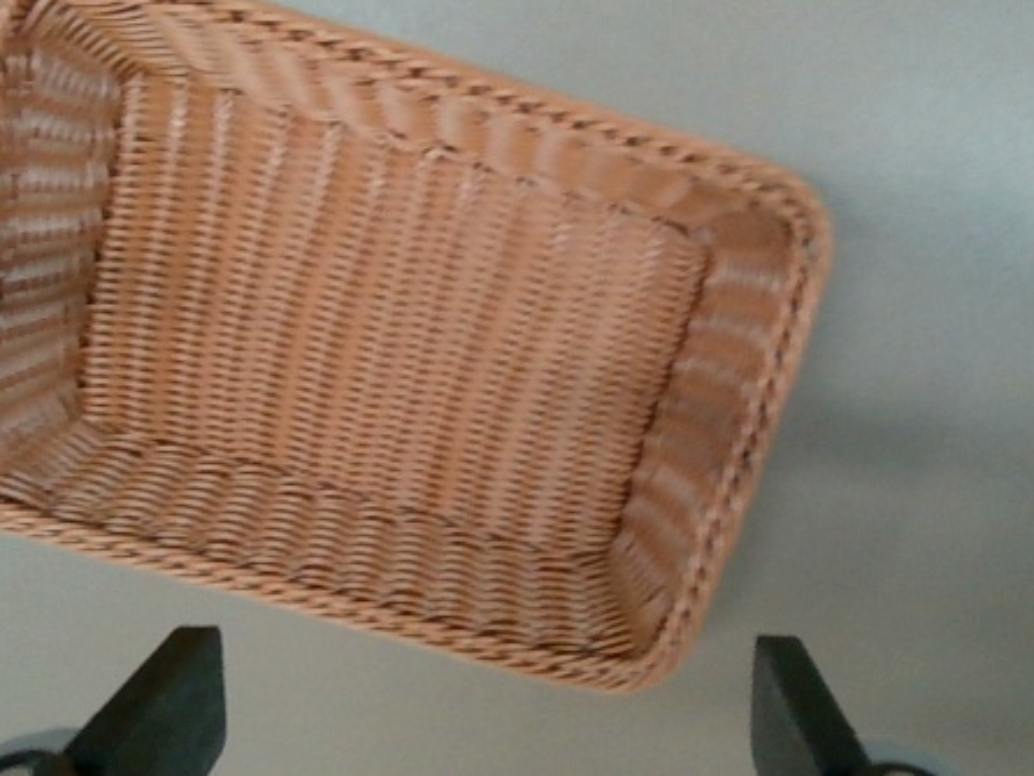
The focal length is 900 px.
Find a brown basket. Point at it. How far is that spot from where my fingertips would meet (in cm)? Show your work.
Where the fingertips would meet: at (489, 683), depth ≈ 16.4 cm
Brown basket: at (335, 321), depth ≈ 42.6 cm
Forward = object depth - fingertip depth = 42.6 - 16.4 = 26.2 cm
Right of the fingertips ≈ -8.9 cm
Down from the fingertips ≈ -7.2 cm
Total distance = √(forward² + right² + down²) = √(26.2² + (-8.9)² + (-7.2)²) = 28.6 cm
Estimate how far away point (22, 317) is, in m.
0.395
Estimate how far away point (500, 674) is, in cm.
48.0
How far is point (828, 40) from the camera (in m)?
0.402
